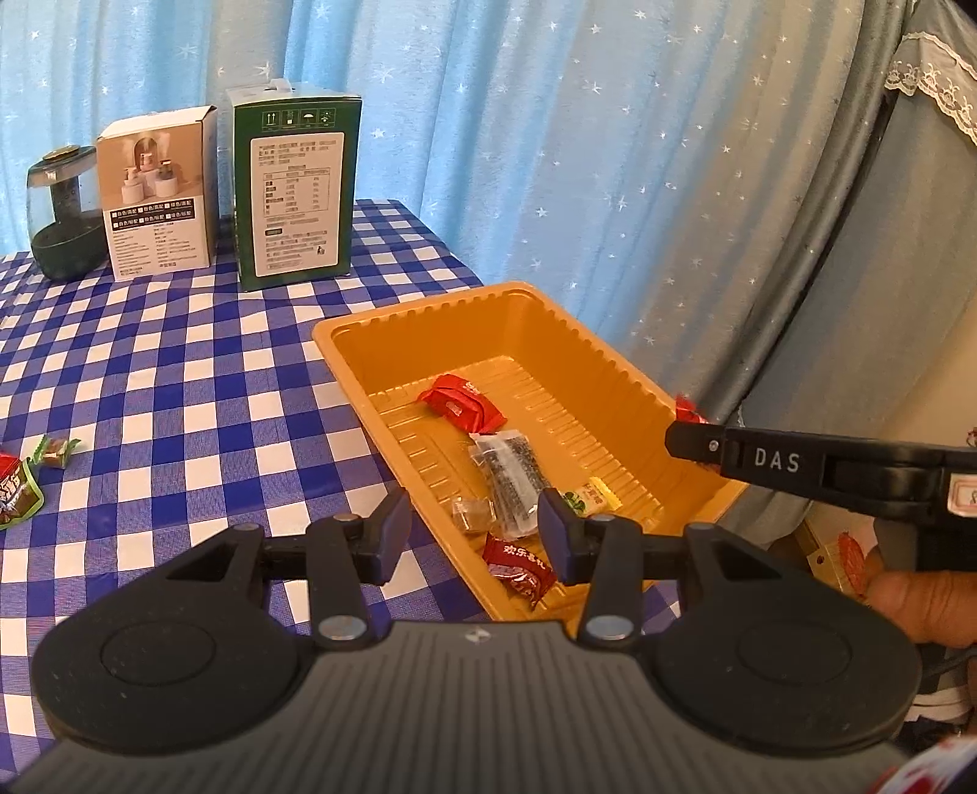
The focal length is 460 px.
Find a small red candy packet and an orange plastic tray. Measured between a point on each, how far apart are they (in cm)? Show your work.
Small red candy packet: at (452, 395), depth ≈ 34.7 cm
Orange plastic tray: at (588, 415), depth ≈ 37.9 cm
Offset across the image ≈ 11.4 cm
Depth offset = 37.9 − 34.7 = 3.2 cm
Total distance = √(offset across the image² + depth offset²) = √(11.4² + 3.2²) = 11.8 cm
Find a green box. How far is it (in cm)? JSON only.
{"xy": [293, 136], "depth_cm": 36.0}
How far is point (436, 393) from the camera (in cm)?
34.7
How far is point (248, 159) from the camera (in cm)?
35.2
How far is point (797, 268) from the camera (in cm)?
89.0
